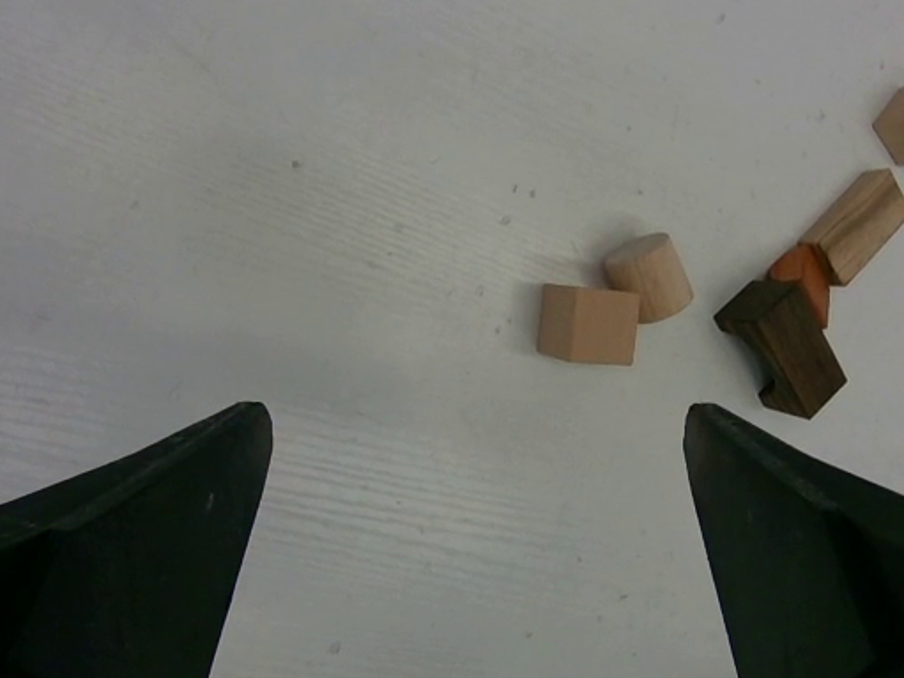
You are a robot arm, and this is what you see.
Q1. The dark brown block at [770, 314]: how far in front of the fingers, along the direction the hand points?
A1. 5.1 in.

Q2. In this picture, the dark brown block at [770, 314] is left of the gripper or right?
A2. Right.

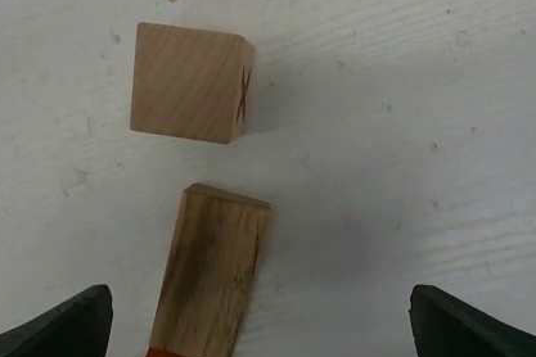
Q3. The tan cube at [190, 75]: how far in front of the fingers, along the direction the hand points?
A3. 1.6 in.

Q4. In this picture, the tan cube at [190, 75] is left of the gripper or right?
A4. Left.

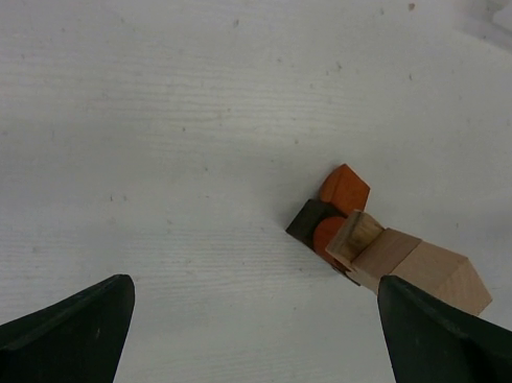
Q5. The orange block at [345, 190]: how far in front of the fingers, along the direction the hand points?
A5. 5.0 in.

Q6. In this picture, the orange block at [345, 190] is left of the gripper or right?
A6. Right.

